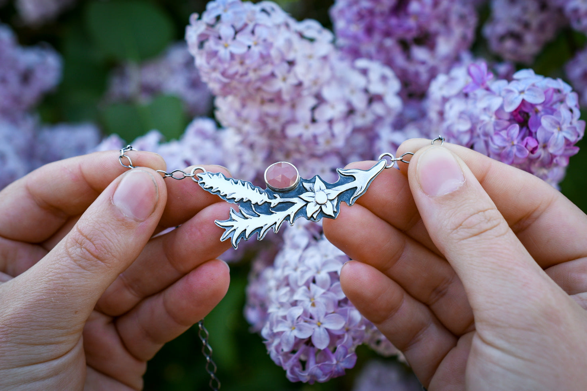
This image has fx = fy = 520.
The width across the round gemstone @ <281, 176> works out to 0.011 m.
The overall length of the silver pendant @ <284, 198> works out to 0.057 m.
